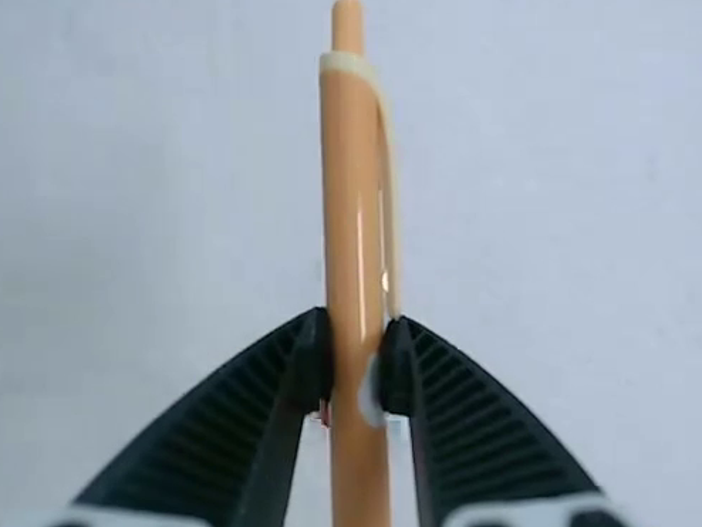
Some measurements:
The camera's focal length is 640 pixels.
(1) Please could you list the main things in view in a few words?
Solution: Orange pen, two black gripper fingers, pale background
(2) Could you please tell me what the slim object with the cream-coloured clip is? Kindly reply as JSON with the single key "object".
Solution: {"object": "pen"}
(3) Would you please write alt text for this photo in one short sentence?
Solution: An orange pen is held upright between two black ribbed gripper fingers against a pale background.
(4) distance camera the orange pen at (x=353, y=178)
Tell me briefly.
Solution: Depth: 14.1 cm.
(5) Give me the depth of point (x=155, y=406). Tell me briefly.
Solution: Depth: 28.4 cm.
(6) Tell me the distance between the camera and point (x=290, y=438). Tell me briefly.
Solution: Estimated at 11.4 cm.
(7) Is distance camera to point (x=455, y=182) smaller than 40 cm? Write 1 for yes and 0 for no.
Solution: 1
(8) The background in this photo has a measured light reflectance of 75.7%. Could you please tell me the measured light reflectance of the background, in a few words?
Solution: 75.7%
